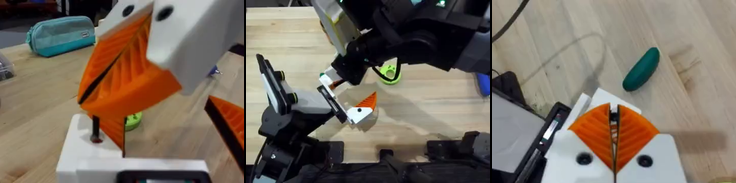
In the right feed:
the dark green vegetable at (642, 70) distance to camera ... 36.7 centimeters
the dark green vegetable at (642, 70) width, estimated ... 3.4 centimeters
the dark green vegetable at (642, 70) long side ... 9.1 centimeters
